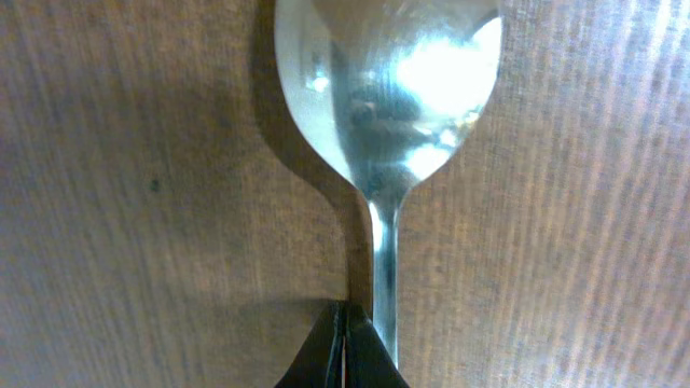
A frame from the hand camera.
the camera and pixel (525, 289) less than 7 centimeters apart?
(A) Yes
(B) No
B
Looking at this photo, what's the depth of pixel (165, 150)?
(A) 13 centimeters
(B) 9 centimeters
B
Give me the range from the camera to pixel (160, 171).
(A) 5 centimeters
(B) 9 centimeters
B
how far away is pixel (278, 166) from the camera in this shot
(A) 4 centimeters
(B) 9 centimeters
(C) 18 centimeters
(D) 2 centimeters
B
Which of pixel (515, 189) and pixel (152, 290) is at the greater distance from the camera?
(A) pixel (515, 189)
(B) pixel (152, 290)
B
